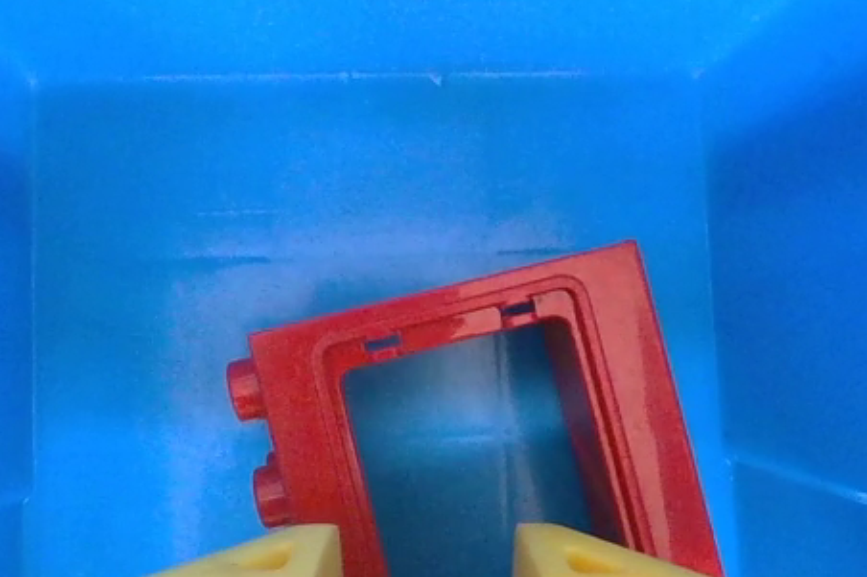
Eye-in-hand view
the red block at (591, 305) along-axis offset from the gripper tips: 2.7 cm
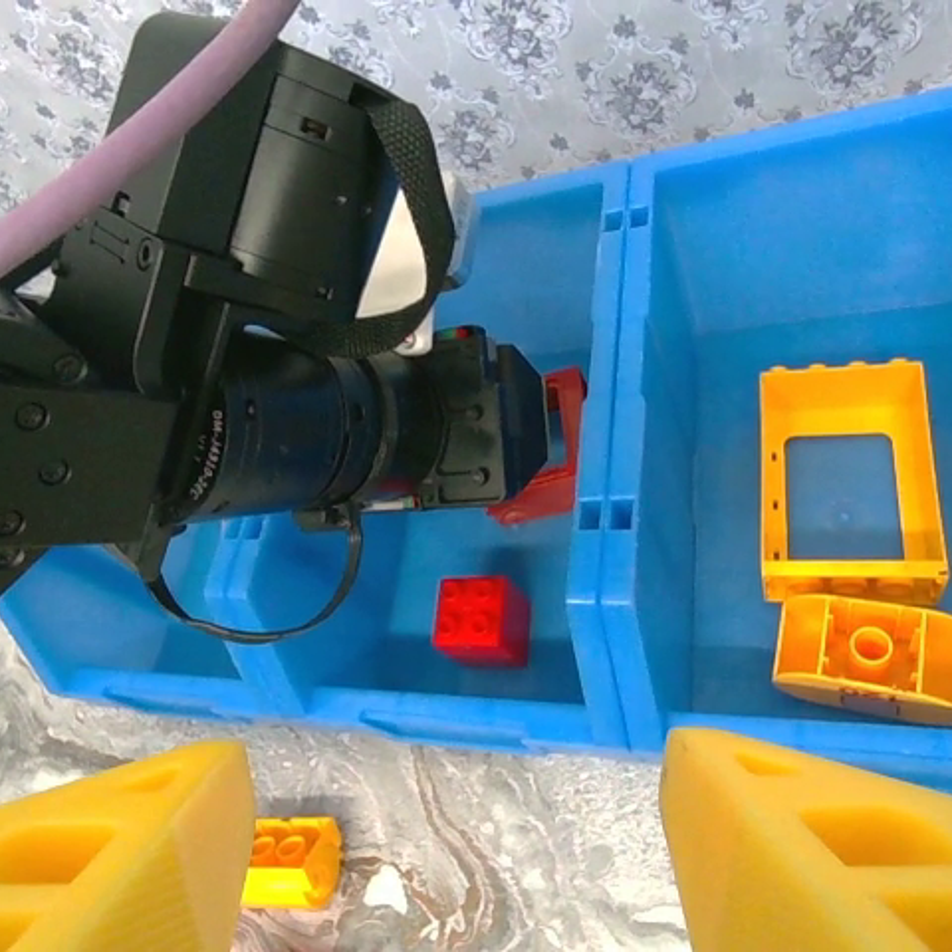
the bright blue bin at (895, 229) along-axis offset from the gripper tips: 26.7 cm
